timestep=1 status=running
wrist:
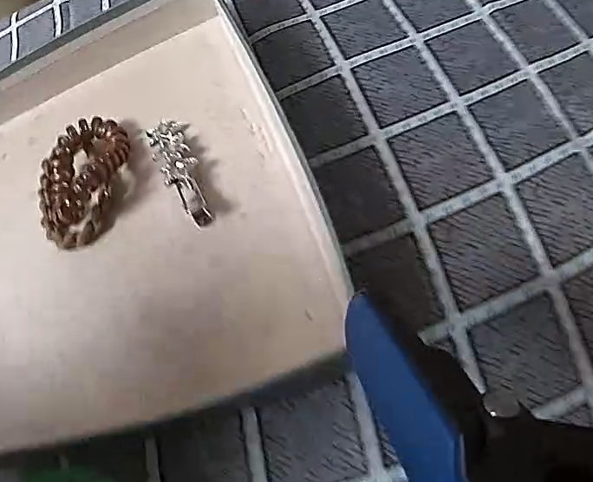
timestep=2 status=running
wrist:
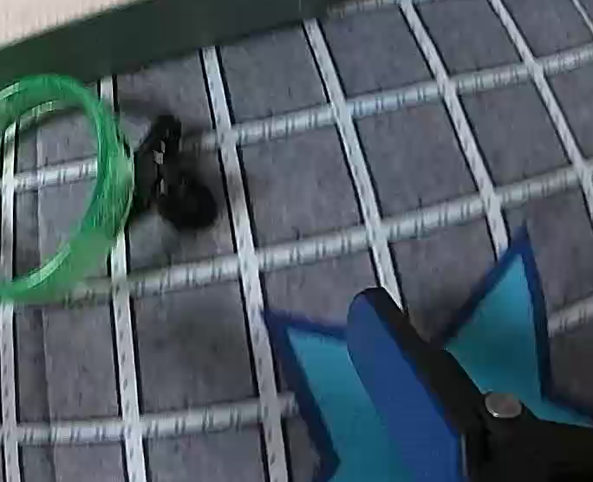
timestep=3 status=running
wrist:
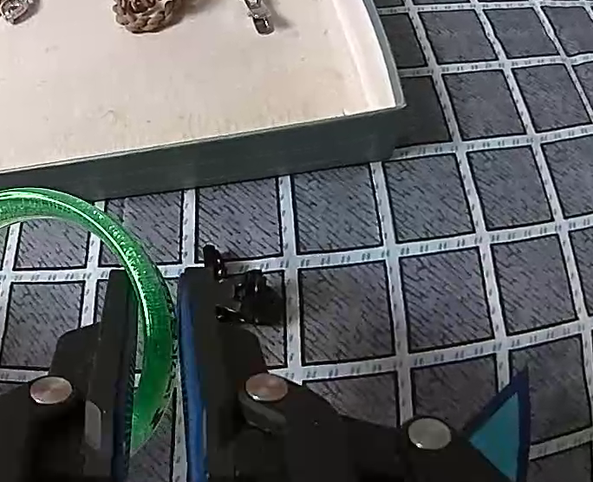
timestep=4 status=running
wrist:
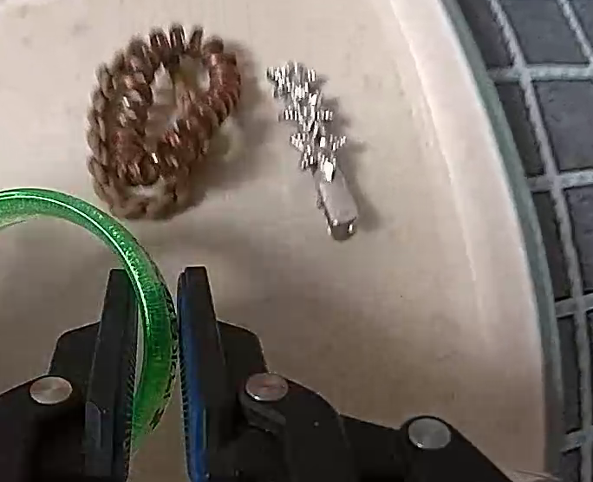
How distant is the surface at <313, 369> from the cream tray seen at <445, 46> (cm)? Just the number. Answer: 10.7
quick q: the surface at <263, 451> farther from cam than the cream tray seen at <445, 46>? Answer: No
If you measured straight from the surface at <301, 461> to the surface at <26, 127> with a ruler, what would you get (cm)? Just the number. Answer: 15.5
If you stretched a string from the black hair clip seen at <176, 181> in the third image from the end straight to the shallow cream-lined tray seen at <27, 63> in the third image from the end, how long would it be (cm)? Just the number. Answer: 6.8
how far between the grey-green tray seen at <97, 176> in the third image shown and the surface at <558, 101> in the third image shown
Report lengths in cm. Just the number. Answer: 21.7
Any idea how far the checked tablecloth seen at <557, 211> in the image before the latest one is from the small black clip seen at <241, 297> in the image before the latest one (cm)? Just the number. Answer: 14.0
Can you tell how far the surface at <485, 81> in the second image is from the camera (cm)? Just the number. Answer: 17.8
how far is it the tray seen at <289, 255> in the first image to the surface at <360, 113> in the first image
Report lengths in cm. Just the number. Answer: 7.2
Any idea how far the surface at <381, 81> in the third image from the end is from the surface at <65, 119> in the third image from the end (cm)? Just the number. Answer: 11.4
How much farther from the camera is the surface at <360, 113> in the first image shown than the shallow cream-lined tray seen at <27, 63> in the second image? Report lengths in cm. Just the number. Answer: 7.7
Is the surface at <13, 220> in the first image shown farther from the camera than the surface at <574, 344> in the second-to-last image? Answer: Yes
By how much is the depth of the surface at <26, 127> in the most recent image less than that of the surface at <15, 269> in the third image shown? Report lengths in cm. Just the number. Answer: 3.3
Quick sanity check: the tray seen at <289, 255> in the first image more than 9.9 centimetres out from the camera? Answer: Yes
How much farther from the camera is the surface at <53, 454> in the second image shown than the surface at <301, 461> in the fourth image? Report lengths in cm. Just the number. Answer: 6.8
